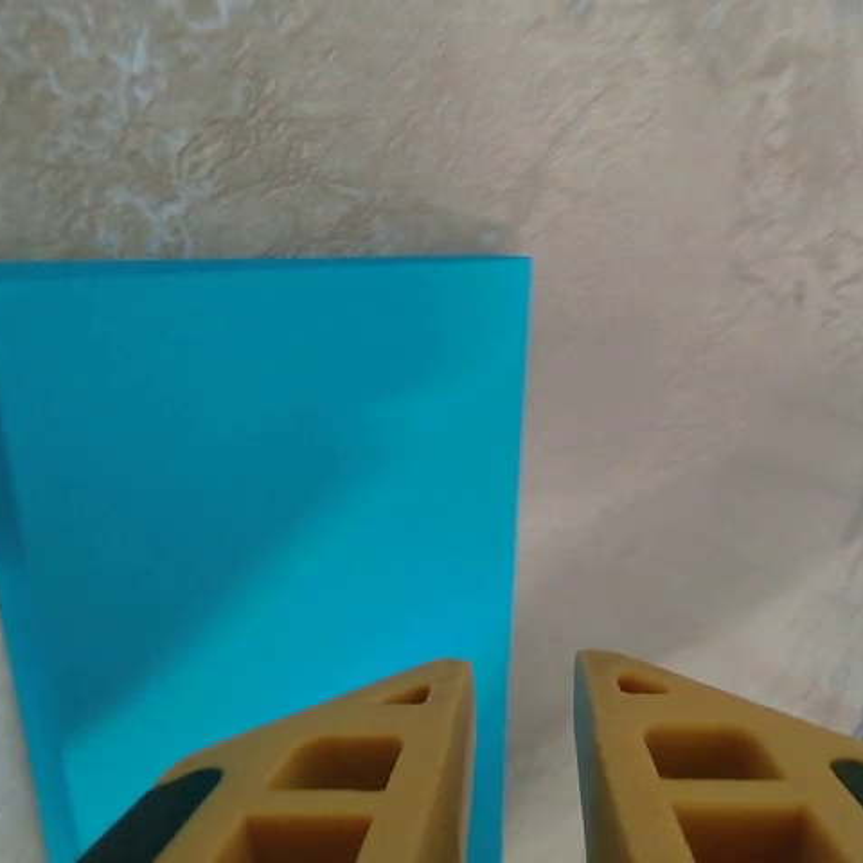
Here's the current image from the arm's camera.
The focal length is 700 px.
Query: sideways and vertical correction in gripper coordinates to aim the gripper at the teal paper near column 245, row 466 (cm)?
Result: left 4.0cm, up 2.2cm
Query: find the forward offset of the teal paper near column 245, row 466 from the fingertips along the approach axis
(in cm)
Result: roughly 2.0cm
